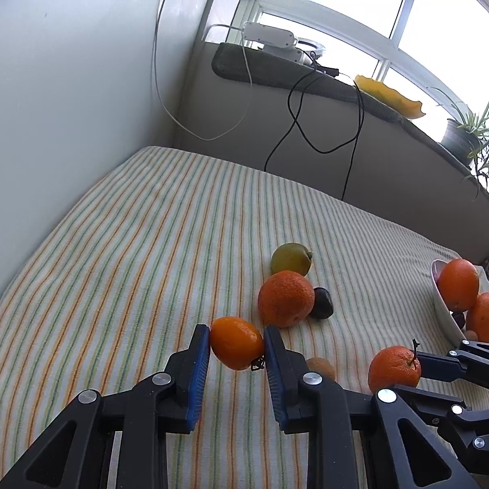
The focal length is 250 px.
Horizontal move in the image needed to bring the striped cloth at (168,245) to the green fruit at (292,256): right.
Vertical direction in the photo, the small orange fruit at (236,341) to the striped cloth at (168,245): up.
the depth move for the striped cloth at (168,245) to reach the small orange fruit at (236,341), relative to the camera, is closer
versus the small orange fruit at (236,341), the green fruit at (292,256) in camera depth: farther
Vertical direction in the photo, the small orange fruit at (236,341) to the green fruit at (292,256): up.
